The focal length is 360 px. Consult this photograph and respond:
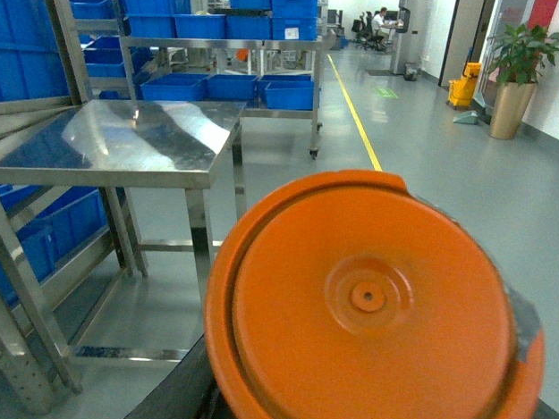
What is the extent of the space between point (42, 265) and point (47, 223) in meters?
0.14

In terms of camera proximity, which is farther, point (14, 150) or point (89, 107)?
point (89, 107)

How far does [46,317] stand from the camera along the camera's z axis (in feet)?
3.18

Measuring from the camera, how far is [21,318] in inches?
43.69

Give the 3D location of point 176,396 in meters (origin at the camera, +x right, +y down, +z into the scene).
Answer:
(-0.019, 0.034, 0.065)

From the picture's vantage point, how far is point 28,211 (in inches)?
35.42

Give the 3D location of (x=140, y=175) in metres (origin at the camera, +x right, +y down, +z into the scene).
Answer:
(-0.282, -0.069, 0.739)

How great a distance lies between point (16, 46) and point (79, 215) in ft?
1.95

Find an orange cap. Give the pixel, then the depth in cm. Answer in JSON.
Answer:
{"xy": [371, 301], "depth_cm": 7.1}

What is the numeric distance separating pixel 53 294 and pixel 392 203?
1.37 meters

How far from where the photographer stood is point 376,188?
69 millimetres

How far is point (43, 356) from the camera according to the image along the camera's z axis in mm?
1245

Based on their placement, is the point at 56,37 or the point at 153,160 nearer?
the point at 153,160

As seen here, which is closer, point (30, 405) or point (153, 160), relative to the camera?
point (153, 160)

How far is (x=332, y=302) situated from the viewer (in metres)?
0.07

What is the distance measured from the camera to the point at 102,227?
5.030 feet

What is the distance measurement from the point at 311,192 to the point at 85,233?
1561mm

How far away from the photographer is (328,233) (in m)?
0.07
